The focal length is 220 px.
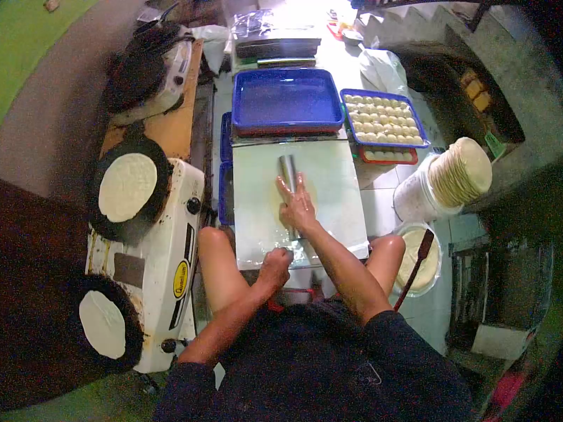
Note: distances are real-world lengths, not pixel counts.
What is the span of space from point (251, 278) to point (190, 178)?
0.340 metres

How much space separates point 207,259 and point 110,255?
1.049ft

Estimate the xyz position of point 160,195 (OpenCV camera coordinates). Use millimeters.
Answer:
(-345, -45, 551)

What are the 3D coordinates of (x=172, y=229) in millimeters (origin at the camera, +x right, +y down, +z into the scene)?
(-300, 51, 545)

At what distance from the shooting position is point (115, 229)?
0.508 metres

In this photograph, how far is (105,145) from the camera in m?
0.554

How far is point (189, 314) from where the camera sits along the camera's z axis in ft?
1.881

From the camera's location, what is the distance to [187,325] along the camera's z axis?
1.851 feet

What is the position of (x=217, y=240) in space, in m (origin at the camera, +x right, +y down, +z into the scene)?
(-0.190, 0.088, 0.623)

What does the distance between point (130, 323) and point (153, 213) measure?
1.148 feet

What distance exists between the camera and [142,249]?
52.0cm

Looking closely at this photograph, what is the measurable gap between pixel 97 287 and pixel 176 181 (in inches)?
17.51

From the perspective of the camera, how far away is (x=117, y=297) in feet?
1.546

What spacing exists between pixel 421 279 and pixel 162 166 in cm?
99.8

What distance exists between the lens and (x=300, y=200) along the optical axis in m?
0.565

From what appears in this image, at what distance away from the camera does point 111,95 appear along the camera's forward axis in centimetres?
58.5

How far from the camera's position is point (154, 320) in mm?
478
